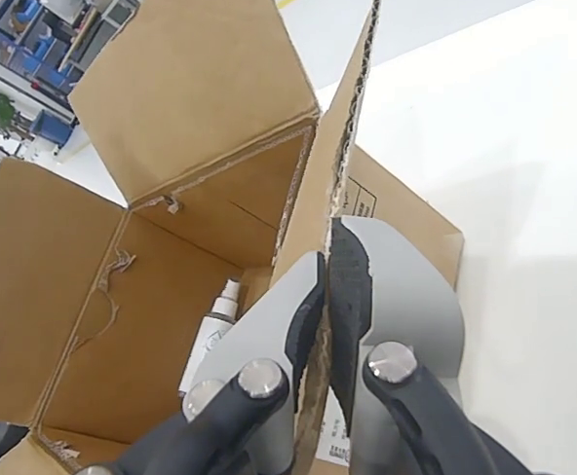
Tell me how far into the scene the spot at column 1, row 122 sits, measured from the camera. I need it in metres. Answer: Somewhere near 5.795 m.
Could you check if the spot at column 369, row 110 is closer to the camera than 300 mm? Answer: nope
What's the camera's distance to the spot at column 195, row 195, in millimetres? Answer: 418 mm.
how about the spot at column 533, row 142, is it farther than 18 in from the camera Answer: nope
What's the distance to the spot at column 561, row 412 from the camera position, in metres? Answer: I'd estimate 0.244 m.
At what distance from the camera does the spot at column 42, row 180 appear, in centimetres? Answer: I'd estimate 45.2 cm.
